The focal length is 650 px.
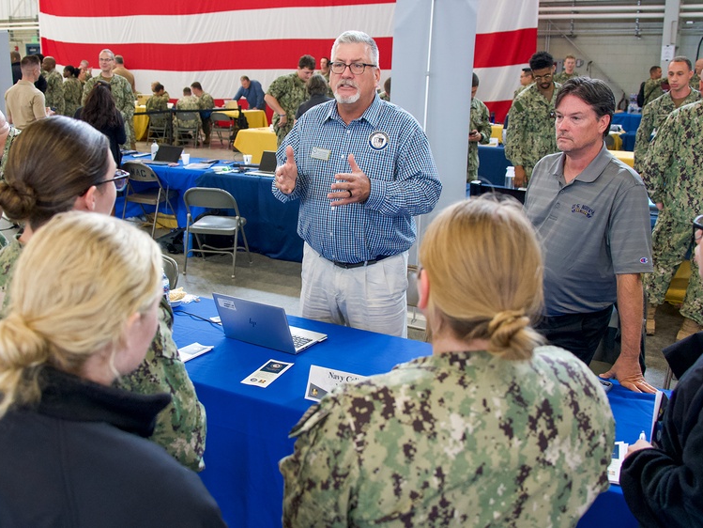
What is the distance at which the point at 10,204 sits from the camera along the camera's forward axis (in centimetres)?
124

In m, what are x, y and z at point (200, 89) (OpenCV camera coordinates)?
(-2.85, -3.28, 12.21)

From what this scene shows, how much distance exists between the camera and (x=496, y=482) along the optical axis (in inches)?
37.0

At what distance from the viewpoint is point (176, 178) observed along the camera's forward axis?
19.2ft

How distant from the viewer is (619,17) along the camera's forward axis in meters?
11.6

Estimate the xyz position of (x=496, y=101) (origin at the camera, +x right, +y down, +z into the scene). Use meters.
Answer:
(2.55, -2.84, 11.56)

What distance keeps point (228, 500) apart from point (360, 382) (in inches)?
45.7

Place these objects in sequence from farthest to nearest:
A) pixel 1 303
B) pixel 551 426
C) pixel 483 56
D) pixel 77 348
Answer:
1. pixel 483 56
2. pixel 1 303
3. pixel 551 426
4. pixel 77 348

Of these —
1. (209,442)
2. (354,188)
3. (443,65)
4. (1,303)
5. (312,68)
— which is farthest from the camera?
(312,68)

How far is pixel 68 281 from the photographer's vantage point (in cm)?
81

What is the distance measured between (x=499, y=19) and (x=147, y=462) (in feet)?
37.5

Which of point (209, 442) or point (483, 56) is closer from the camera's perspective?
point (209, 442)

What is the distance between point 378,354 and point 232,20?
12603 millimetres

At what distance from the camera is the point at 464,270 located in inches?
36.7

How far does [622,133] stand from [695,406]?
342 inches

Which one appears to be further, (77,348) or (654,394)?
(654,394)

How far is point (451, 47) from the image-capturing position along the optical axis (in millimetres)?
3761

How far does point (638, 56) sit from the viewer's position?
38.7 feet

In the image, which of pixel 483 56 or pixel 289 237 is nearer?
pixel 289 237

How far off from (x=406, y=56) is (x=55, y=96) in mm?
7556

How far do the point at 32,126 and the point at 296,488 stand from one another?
898mm

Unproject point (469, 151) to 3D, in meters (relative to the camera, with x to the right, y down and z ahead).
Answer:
(1.11, -1.05, 6.17)

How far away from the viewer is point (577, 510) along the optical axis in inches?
41.3
